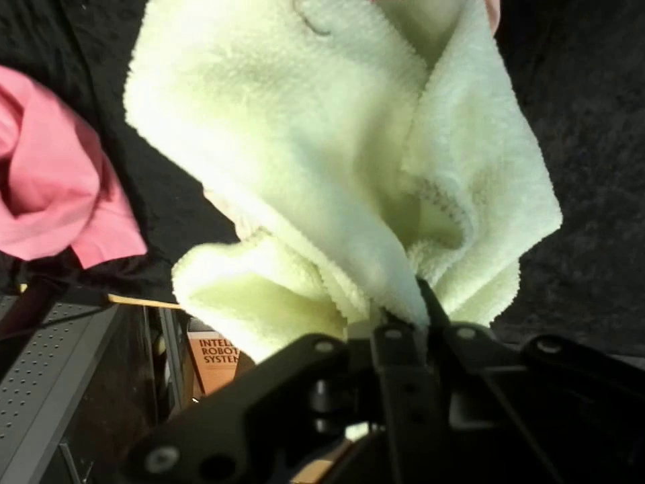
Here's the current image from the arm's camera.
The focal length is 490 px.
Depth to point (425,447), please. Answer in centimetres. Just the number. 7.9
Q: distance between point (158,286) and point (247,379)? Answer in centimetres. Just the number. 39.6
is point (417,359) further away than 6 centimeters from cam yes
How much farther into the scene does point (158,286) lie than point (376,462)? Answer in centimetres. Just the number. 39.1
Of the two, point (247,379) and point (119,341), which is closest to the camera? point (247,379)
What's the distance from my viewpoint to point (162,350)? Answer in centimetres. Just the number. 175.1
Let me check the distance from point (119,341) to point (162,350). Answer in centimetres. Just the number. 41.1
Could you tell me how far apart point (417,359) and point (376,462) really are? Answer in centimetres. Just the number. 3.3
